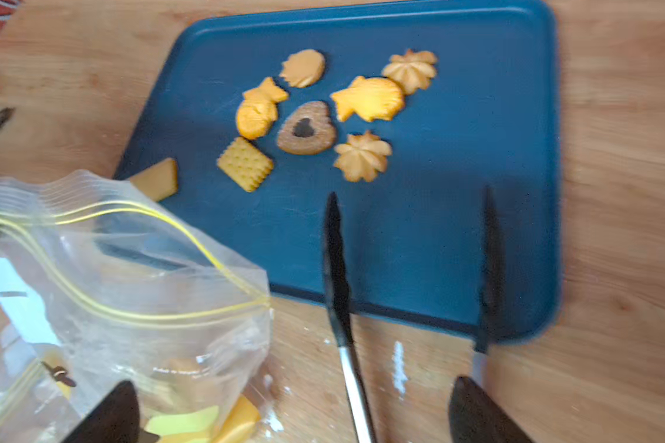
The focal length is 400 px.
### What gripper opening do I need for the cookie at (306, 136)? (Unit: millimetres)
49

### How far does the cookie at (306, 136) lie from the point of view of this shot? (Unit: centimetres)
34.3

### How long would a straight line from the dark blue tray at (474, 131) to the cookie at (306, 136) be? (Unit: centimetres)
13.5

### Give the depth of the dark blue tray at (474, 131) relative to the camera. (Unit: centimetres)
30.5

